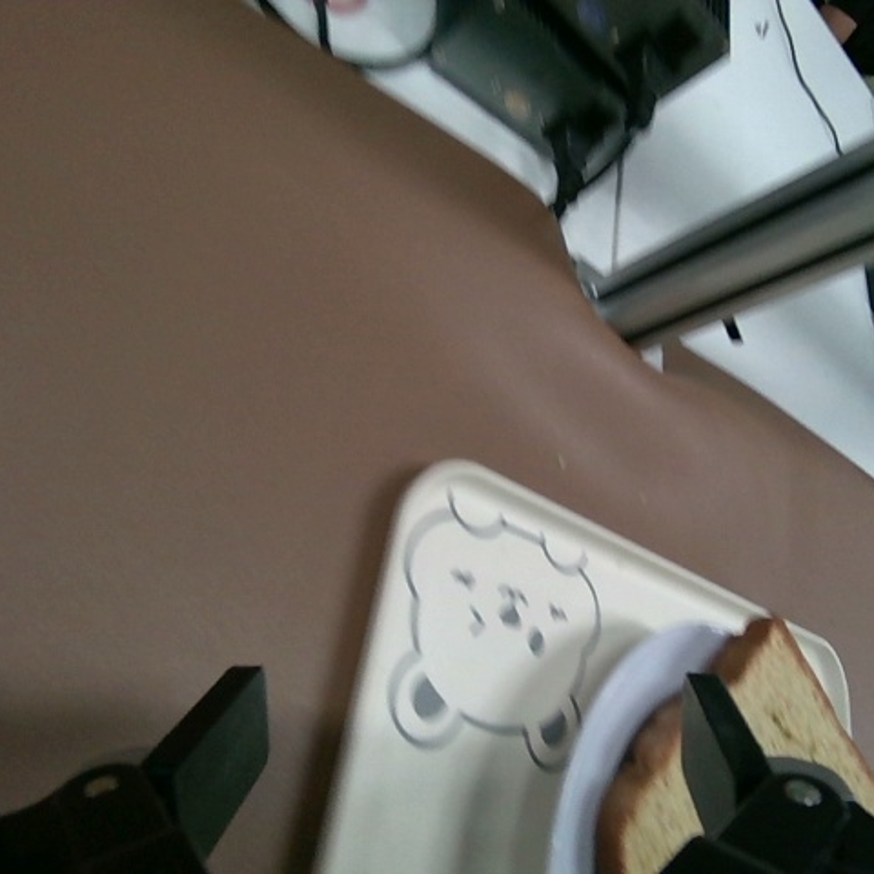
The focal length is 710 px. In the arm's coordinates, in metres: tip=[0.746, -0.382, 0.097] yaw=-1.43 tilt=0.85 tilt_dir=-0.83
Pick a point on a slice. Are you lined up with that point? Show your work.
Slice: pixel (647, 823)
Going straight down, the gripper lands at: (279, 712)
Offset right in the picture ≈ 0.127 m
Offset up in the picture ≈ -0.042 m
Picture right, in the arm's axes = (cos(yaw), sin(yaw)) = (cos(-1.43), sin(-1.43)) = (0.140, -0.990)
Picture up, in the arm's axes = (-sin(yaw), cos(yaw)) = (0.990, 0.140)
Move = offset right × picture right + offset up × picture up = 0.127 × (0.140, -0.990) + (-0.042) × (0.990, 0.140) = (-0.024, -0.132) m
New position = tip + move = (0.746, -0.382) + (-0.024, -0.132) = (0.722, -0.514) m
Distance to move = √((-0.024)² + (-0.132)²) = 0.134 m
Lined up (within 0.02 m)? 0.134 ≥ 0.02, so no
